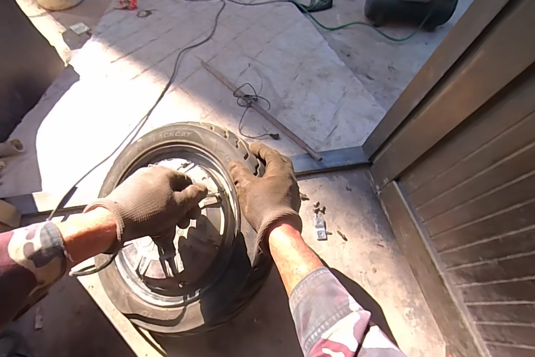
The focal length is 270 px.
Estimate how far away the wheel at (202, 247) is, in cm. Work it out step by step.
Edge pixels: (181, 121), (181, 336)
True size ≈ 38.7 cm
Size in pixels = 336 − 121 = 215 px
Distance = focal length × true size ÷ size in pixels = 270 × 38.7 ÷ 215 = 48.6 cm
